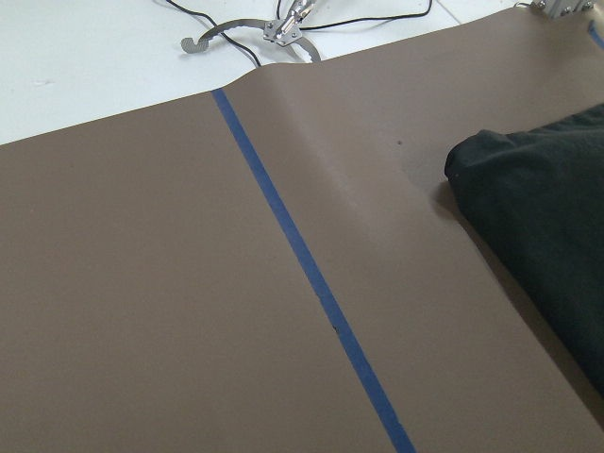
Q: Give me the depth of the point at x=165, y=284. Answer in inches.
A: 11.4 inches
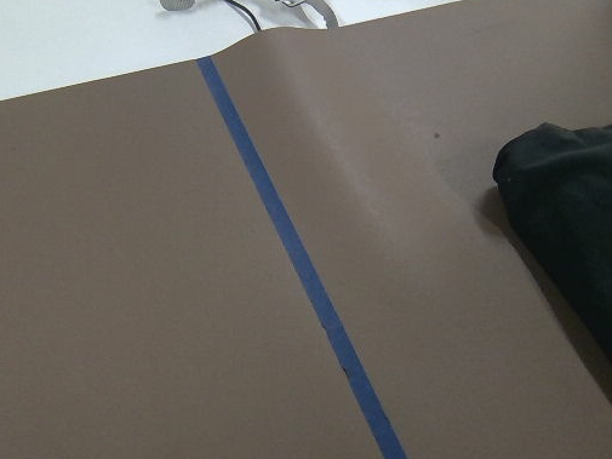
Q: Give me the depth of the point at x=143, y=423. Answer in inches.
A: 10.1 inches
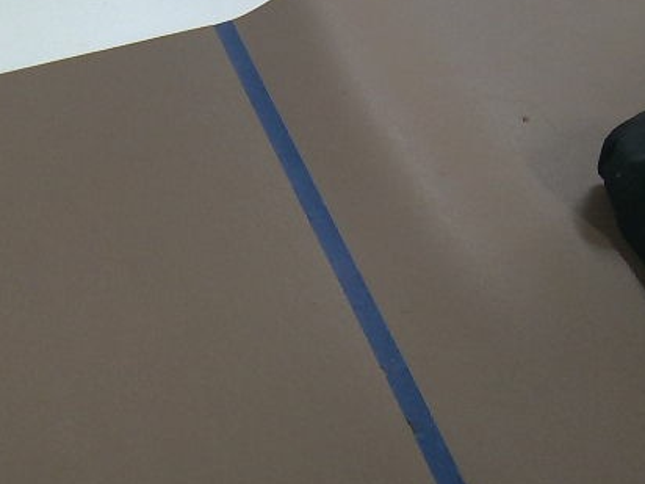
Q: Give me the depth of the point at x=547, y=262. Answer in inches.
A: 12.6 inches
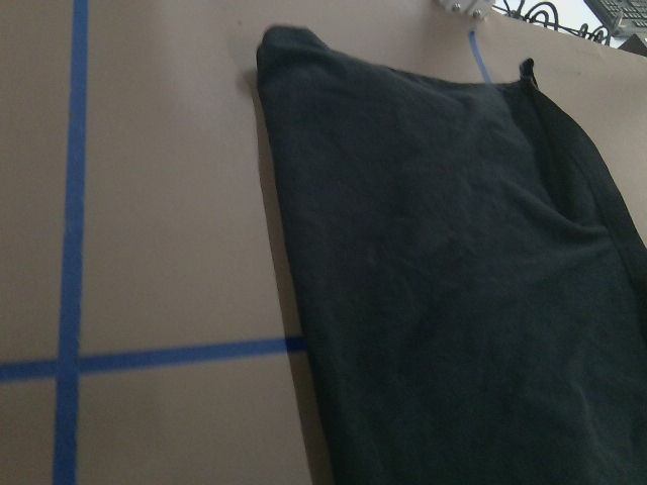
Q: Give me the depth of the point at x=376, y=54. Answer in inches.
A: 17.9 inches
